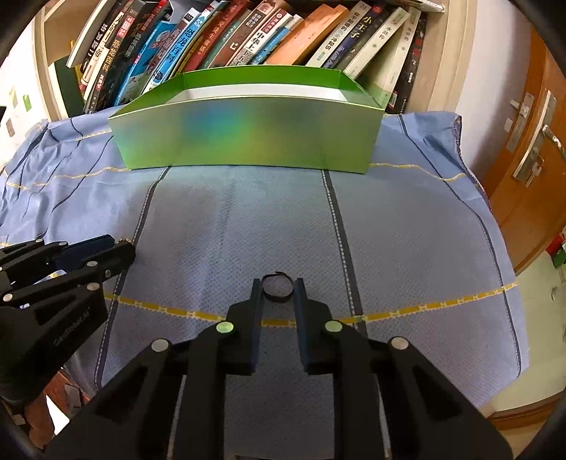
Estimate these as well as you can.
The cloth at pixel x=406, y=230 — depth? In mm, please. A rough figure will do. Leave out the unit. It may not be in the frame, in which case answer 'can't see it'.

161

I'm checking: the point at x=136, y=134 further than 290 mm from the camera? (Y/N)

N

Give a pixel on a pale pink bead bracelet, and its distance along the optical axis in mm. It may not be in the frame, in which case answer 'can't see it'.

can't see it

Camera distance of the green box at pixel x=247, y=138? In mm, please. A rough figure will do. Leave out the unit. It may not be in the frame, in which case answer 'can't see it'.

183

